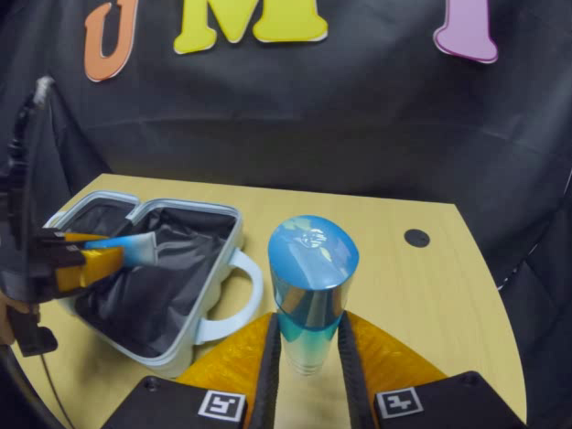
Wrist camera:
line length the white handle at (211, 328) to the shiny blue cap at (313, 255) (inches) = 13
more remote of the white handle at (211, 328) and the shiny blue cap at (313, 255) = white handle
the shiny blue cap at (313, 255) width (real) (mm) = 30
